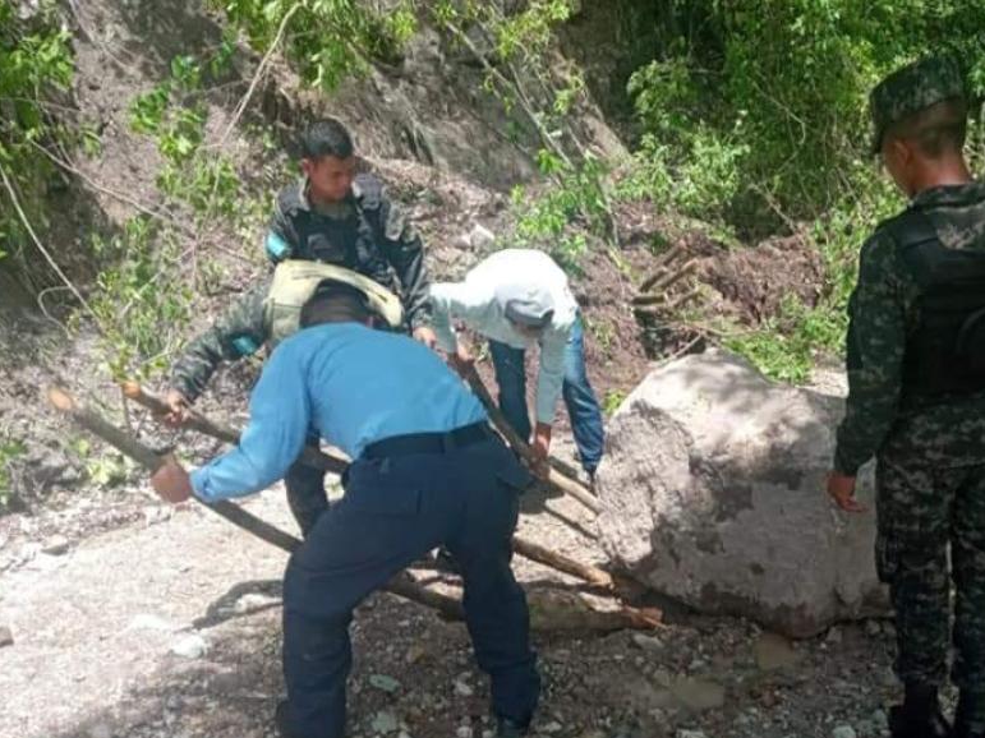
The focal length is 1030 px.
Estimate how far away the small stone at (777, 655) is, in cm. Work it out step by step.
Opposite edges: (754, 656), (800, 656)
Actual size ≈ 14.8 cm
Size in the image = 800 - 754 = 46 px
Distance = focal length · actual size / size in the image = 1030 · 14.8 / 46 = 331.4 cm
